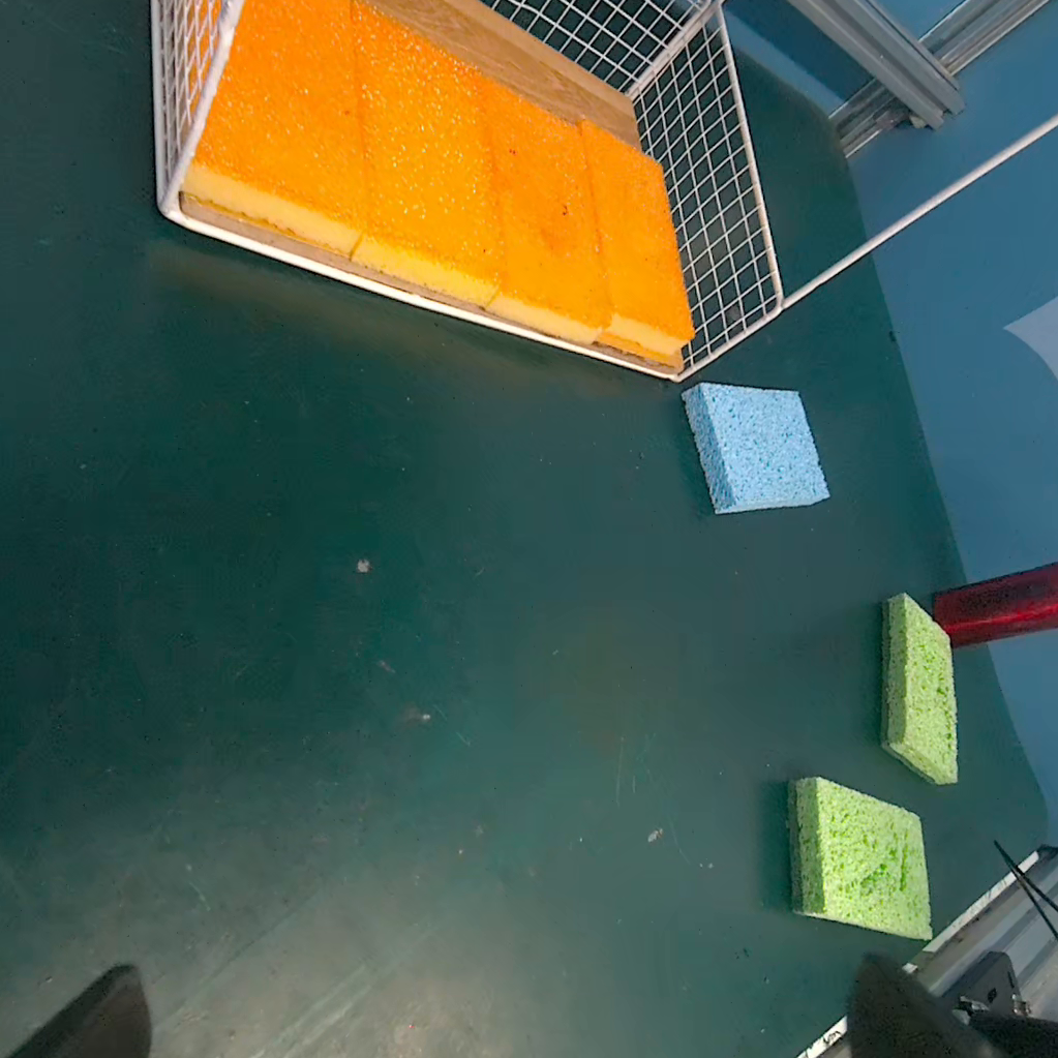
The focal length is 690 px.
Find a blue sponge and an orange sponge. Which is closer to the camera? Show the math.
Blue sponge: at (751, 428), depth ≈ 45.6 cm
Orange sponge: at (433, 212), depth ≈ 30.3 cm
Comparison: 30.3 < 45.6
Closer to the camera: orange sponge
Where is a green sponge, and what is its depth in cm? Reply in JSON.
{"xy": [854, 850], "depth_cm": 40.3}
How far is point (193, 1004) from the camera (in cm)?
21.3
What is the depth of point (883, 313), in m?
0.698
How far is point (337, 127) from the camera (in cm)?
28.2
